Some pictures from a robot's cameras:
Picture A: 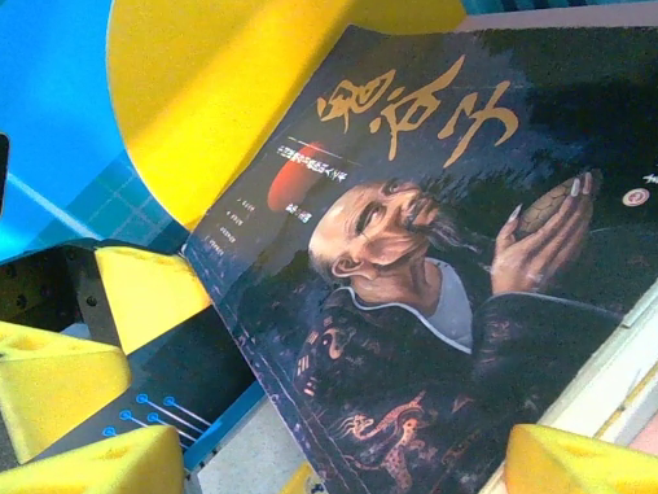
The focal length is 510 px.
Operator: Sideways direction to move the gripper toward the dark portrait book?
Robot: Right.
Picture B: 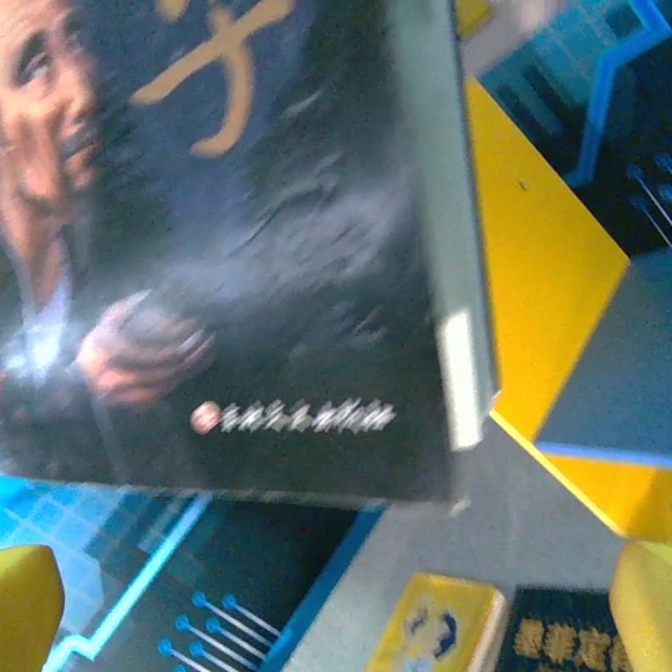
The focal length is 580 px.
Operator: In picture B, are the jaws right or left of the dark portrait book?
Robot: Right.
